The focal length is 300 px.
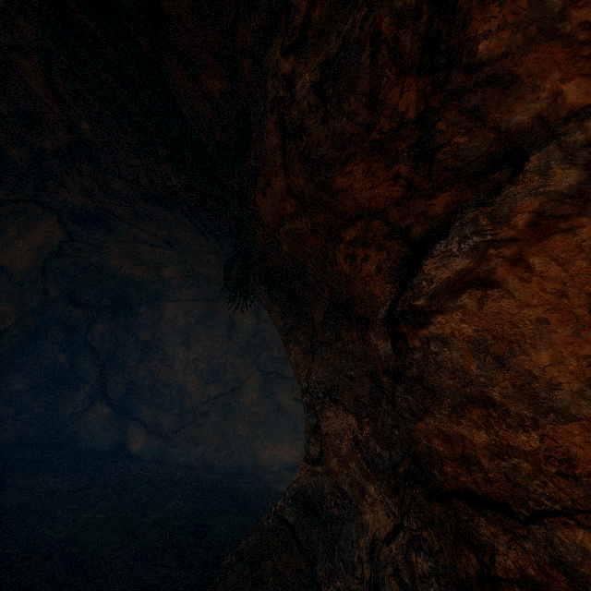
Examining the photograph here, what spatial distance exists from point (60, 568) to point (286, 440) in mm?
5743

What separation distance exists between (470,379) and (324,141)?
4.37ft

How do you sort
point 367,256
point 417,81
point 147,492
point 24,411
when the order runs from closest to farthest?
point 417,81, point 367,256, point 147,492, point 24,411

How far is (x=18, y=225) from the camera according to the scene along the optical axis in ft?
15.5

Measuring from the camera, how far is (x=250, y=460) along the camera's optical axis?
7.56 m

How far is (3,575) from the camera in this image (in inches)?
115

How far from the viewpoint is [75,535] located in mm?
3773

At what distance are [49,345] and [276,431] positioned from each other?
20.5ft

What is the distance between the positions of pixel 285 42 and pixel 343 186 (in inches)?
44.3

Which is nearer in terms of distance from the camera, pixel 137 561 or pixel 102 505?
pixel 137 561

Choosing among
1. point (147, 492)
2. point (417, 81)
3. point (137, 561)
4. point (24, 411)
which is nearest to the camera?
point (417, 81)

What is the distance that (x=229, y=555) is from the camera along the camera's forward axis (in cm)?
338

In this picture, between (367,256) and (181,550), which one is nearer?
(367,256)

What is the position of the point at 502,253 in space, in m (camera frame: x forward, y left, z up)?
(1.07, -0.75, 0.15)

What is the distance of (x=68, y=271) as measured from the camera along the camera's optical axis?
5910 millimetres

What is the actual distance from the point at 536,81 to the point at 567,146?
265mm

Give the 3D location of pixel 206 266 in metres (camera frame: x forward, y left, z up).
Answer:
(6.96, 2.10, 0.69)

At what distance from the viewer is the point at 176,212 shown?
202 inches

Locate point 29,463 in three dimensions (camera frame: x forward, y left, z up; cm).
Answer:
(563, 508, -319)

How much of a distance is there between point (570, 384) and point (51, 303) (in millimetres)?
8387

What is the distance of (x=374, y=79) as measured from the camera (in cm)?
129

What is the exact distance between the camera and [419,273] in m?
1.45

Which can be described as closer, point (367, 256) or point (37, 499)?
point (367, 256)
